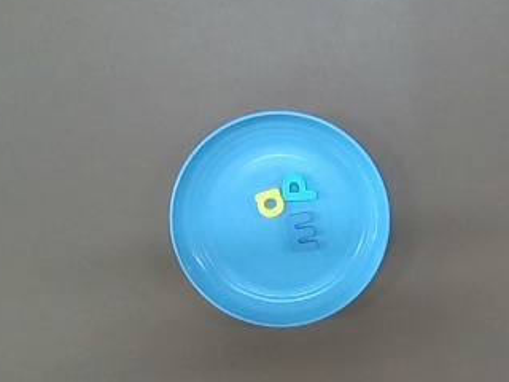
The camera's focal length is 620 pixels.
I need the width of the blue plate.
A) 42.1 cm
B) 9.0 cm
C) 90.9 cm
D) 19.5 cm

D

